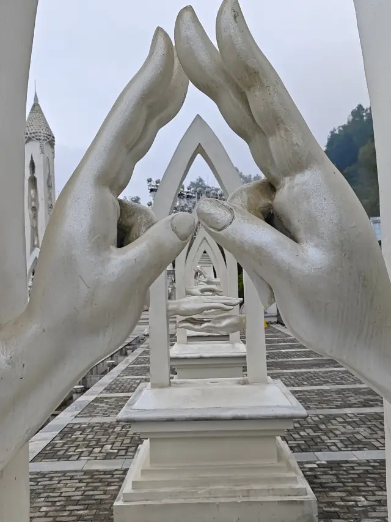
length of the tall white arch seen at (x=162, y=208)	1.9 m
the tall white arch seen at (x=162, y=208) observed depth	4.6 m
